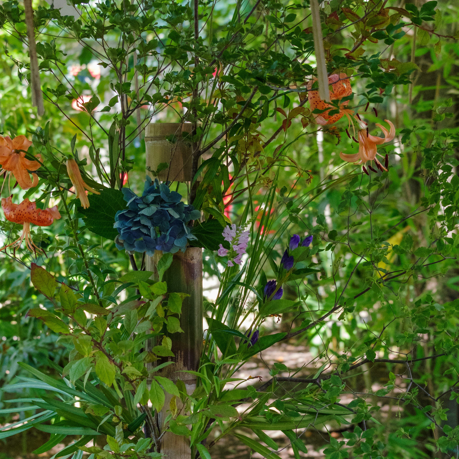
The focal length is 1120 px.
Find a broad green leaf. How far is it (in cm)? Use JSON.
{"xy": [104, 213], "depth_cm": 180.8}
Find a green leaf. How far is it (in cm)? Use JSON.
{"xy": [271, 456], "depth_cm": 192.5}
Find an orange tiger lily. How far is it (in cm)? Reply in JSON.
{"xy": [28, 219], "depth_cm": 181.1}
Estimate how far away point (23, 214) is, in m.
1.81
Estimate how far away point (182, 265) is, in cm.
186.3
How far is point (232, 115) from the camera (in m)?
1.86
